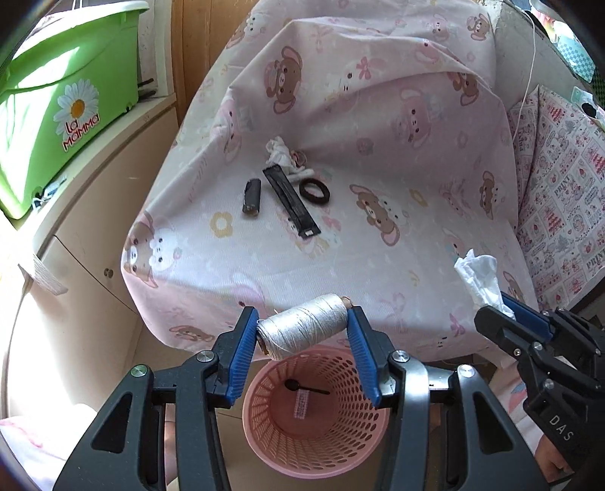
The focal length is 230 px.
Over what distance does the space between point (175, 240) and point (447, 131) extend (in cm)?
36.0

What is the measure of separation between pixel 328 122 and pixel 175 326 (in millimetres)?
356

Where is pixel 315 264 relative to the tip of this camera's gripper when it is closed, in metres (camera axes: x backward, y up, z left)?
(-0.082, 0.023, -0.014)

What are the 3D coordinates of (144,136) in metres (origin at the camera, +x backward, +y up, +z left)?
(-0.372, 0.251, 0.340)

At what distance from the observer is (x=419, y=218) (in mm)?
274

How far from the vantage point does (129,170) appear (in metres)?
0.360

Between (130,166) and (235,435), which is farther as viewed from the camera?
(235,435)

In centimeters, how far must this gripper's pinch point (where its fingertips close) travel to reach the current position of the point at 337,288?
7.8

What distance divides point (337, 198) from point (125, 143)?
0.420m

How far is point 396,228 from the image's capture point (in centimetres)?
25.6

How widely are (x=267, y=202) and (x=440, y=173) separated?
262 millimetres

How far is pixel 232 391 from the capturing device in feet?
0.221

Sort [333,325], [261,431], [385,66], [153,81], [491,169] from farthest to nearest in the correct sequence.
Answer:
[153,81] → [261,431] → [491,169] → [385,66] → [333,325]

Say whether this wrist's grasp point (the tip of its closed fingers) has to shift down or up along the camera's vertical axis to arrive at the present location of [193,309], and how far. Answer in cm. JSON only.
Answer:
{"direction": "down", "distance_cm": 3.3}

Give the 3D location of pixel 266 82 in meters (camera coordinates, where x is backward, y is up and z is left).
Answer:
(-0.235, 0.216, 0.044)

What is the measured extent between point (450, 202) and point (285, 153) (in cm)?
26.6

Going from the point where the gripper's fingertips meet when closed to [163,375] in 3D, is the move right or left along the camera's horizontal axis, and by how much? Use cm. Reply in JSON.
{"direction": "left", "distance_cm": 5.1}

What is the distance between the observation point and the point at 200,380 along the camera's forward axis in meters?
0.064

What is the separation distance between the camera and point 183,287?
0.185 m

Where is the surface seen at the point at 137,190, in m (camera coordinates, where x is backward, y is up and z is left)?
(-0.408, 0.137, 0.360)

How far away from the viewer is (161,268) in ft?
0.610

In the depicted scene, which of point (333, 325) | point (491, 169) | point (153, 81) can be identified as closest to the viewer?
point (333, 325)

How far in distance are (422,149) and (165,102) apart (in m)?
0.546

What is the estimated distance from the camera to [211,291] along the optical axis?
18.5 centimetres

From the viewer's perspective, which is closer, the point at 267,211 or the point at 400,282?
the point at 400,282

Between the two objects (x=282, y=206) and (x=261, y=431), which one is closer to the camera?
(x=282, y=206)

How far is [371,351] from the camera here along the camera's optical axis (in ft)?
0.266
